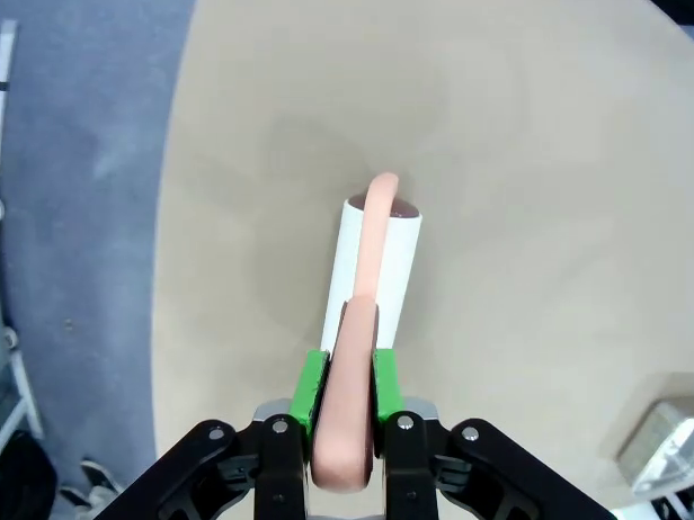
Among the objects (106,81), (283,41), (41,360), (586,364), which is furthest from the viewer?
(41,360)

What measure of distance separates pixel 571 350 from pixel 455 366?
11.4cm

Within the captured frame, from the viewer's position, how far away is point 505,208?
262 millimetres

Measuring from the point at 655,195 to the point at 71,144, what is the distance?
121.7 cm

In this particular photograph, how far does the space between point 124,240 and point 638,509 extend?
150.7 centimetres

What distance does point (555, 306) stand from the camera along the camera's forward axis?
0.297 m

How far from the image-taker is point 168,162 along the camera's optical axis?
0.224 meters

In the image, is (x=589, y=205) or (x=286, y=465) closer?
(x=286, y=465)

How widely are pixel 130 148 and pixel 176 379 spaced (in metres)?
0.877

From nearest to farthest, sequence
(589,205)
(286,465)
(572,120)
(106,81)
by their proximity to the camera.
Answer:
(286,465), (572,120), (589,205), (106,81)

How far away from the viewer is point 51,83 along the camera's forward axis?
836 millimetres

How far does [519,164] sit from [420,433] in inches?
8.22

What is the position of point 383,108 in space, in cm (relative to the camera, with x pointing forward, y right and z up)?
(23.0, 2.2, 8.9)

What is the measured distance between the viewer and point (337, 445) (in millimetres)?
111

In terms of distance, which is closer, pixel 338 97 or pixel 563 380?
pixel 338 97

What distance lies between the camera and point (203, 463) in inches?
3.66

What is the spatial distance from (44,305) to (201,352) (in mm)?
1166

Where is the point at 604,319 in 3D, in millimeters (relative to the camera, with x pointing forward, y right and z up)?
(310, 227, -51)

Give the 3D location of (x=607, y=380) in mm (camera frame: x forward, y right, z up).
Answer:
(340, 261, -120)

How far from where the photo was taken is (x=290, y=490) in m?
0.086

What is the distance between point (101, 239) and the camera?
1.010m

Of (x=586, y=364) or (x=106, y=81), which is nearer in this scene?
(x=586, y=364)

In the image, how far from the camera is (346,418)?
0.120 metres
